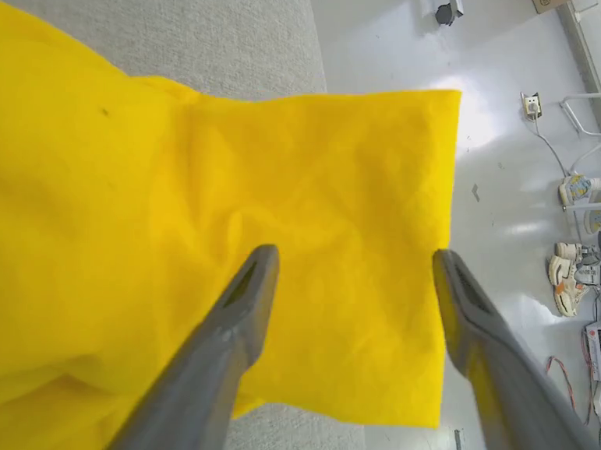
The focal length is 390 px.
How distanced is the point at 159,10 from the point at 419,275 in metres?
0.15

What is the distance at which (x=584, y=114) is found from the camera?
2122 mm

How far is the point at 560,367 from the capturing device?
1362 mm

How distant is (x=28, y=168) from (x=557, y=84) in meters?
2.43

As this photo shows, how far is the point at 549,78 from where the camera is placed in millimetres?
1831

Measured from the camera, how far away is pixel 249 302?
84 millimetres

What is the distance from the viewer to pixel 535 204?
1.44 metres

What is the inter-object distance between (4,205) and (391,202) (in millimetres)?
100

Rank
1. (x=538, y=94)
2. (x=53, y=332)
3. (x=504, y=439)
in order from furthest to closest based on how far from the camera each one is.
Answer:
(x=538, y=94), (x=53, y=332), (x=504, y=439)

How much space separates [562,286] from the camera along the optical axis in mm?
1390

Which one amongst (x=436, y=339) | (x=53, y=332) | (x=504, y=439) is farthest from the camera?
(x=436, y=339)

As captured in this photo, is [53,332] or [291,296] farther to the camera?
[291,296]

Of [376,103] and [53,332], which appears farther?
[376,103]

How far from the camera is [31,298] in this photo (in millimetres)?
84

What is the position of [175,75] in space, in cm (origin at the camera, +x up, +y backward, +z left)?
(6.3, -16.8, 5.2)

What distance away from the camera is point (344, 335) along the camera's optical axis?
0.412 feet

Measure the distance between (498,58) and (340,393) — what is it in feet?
5.48

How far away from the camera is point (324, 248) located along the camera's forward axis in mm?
130

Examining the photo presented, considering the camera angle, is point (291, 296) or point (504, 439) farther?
point (291, 296)

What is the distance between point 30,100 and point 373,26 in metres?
0.99

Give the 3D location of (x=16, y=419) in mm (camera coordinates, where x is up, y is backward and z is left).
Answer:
(-46, -95, 67)

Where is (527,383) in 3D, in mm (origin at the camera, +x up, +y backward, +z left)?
(-27, -62, -39)
